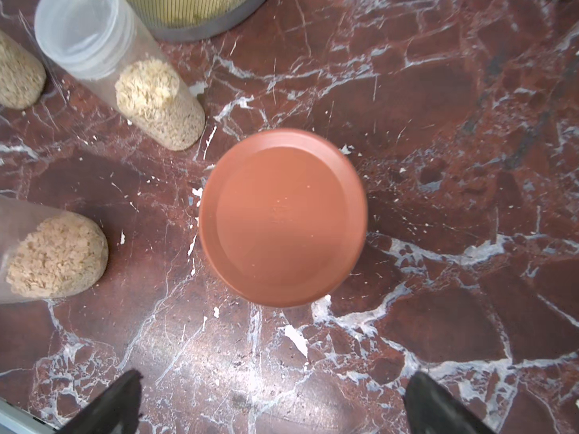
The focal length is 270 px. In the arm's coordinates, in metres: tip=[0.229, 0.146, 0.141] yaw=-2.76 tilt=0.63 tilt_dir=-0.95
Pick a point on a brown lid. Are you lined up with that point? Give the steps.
Brown lid: at (284, 203)
Spot straight below the gripper: (300, 319)
Gap right in the image ≈ 0.000 m
Gap up in the image ≈ 0.067 m
Image right, in the arm's axes = (cos(yaw), sin(yaw)) = (cos(-2.76), sin(-2.76)) = (-0.928, -0.372)
Image up, in the arm's axes = (-sin(yaw), cos(yaw)) = (0.372, -0.928)
Move = gap right × image right + gap up × image up = 0.000 × (-0.928, -0.372) + 0.067 × (0.372, -0.928) = (0.025, -0.062) m
New position = tip + move = (0.229, 0.146) + (0.025, -0.062) = (0.254, 0.084) m
Length of the move = √(0.025² + (-0.062)²) = 0.067 m
Lined up (within 0.02 m)? 0.067 ≥ 0.02, so no
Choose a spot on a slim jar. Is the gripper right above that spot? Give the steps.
Slim jar: at (2, 80)
Spot straight below the gripper: (300, 319)
Gap right in the image ≈ -0.293 m
Gap up in the image ≈ 0.211 m
Image right, in the arm's axes = (cos(yaw), sin(yaw)) = (cos(-2.76), sin(-2.76)) = (-0.928, -0.372)
Image up, in the arm's axes = (-sin(yaw), cos(yaw)) = (0.372, -0.928)
Move = gap right × image right + gap up × image up = -0.293 × (-0.928, -0.372) + 0.211 × (0.372, -0.928) = (0.350, -0.087) m
New position = tip + move = (0.229, 0.146) + (0.350, -0.087) = (0.579, 0.059) m
Length of the move = √(0.350² + (-0.087)²) = 0.361 m
Lined up (within 0.02 m)? 0.361 ≥ 0.02, so no
